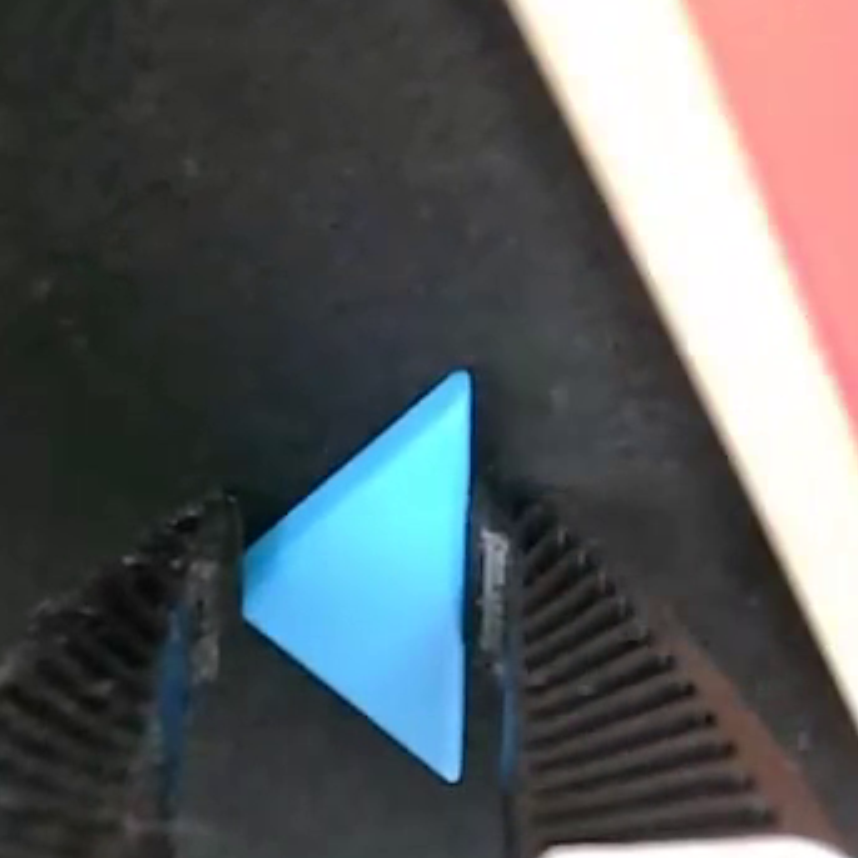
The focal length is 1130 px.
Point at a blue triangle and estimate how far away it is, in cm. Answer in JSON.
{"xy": [353, 581], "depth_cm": 11.7}
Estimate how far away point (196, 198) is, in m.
0.102
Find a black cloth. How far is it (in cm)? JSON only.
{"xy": [53, 158], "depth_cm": 10.0}
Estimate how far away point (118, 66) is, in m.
0.096
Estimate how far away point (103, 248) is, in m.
0.104
